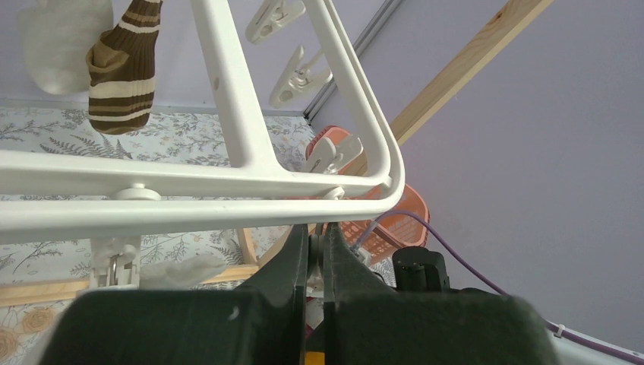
Distance from the surface at (514, 61) to the brown-and-white striped sock at (121, 68)? Report lengths in mm.

708

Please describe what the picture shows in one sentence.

A black gripper is positioned at the corner of a white rack on which a striped garment hangs, with a leaf-patterned surface, an orange container and a plain greyish-purple wall behind.

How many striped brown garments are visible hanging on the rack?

One striped garment.

In terms of distance from the camera, does the surface at (334, 277) exceed the surface at (591, 53)? Reply YES or NO.

NO

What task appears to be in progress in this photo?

The gripper appears to be handling laundry at a white drying rack.

Identify whichever of the surface at (18, 297) and the surface at (278, 234) lies farther from the camera.

surface at (278, 234)

Looking at this photo, is the surface at (367, 65) farther from the camera than the brown-and-white striped sock at (121, 68)? Reply YES or NO.

YES

